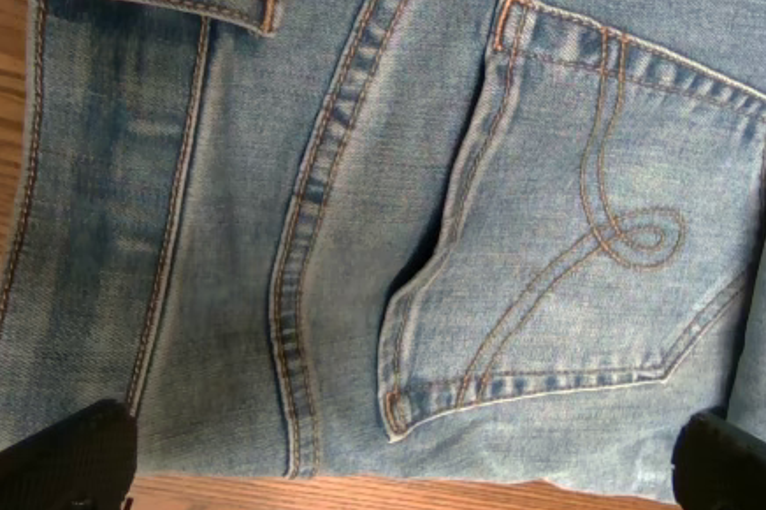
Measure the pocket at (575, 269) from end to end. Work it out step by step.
Actual size ≈ 13.0 cm
Opposite edges: (529, 396), (656, 46)
Size in pixels = √((656 - 529)² + (396 - 46)²) = 372 px
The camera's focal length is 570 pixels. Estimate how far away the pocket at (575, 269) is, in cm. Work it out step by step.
Depth = focal length × actual size / size in pixels = 570 × 13.0 / 372 = 19.9 cm
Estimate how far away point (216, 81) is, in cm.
14.3
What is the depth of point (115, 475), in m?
0.091
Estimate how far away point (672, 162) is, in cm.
19.3
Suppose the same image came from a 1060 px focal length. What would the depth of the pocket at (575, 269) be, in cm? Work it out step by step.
Depth = focal length × actual size / size in pixels = 1060 × 13.0 / 372 = 37.0 cm
